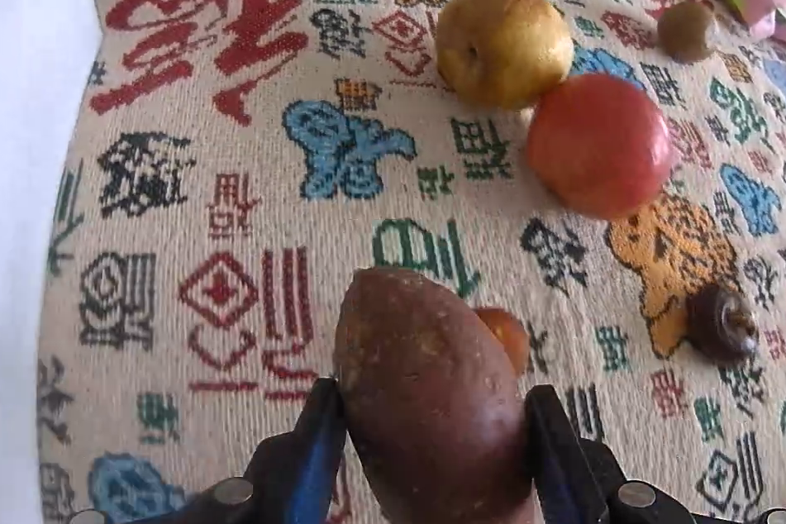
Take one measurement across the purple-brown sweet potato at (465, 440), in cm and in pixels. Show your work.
True span ~ 3.6 cm
Edges: (363, 467), (527, 424)
Span in pixels = sqrt((527 - 363)**2 + (467 - 424)**2) = 170 px
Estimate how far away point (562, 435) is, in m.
0.09
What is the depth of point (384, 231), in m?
0.21
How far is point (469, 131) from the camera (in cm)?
24.8
